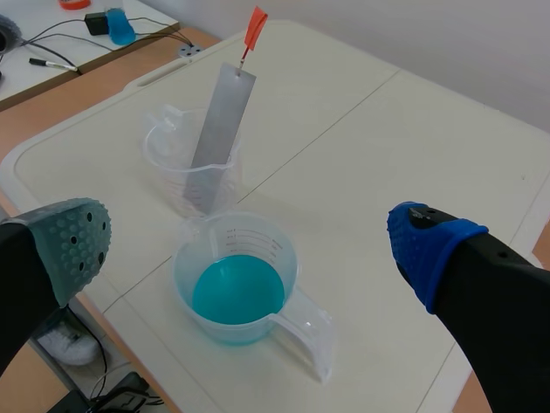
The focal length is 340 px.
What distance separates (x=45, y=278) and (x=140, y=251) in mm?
274

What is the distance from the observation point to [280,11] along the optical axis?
2.652 ft

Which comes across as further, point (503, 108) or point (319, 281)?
point (503, 108)

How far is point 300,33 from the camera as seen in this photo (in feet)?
2.001

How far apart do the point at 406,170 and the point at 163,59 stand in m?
0.807

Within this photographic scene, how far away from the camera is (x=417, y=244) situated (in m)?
0.098

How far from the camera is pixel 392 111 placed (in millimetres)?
483

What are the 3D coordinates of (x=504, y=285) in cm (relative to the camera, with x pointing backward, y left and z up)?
(-7.1, -4.9, -1.7)

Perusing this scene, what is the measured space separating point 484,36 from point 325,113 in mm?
322

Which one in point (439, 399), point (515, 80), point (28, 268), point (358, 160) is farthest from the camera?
point (515, 80)

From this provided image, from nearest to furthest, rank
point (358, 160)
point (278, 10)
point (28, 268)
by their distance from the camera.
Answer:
1. point (28, 268)
2. point (358, 160)
3. point (278, 10)

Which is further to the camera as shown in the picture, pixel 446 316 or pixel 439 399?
pixel 439 399

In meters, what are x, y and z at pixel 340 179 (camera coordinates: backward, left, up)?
(-0.408, -0.079, 0.032)

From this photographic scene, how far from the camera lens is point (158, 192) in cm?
39.4

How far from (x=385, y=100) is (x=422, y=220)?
44.5cm

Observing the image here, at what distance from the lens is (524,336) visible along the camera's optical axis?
6.6cm

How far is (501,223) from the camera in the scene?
1.222 ft

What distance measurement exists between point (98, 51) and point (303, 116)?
0.786 metres

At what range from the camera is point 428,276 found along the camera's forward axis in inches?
3.72

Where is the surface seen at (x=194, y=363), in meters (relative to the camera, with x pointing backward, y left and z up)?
(-0.286, 0.068, -0.132)

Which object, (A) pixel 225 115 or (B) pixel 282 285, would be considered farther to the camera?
(A) pixel 225 115

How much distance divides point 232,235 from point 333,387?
5.85 inches

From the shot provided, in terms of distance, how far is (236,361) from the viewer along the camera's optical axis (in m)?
0.287
